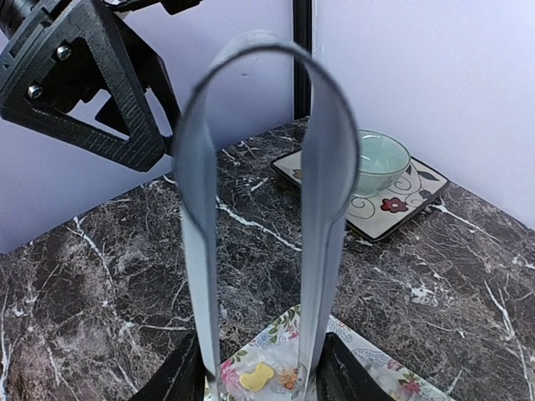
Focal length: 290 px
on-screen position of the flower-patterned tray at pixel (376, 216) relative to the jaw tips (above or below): above
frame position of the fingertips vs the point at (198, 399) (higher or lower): higher
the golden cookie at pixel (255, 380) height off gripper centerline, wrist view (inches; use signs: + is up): -5.2
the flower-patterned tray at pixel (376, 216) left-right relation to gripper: right
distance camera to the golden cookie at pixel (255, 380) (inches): 8.0
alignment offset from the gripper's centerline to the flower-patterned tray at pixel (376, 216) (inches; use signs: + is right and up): [5.7, -3.0]
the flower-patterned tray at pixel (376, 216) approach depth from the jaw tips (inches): 9.3
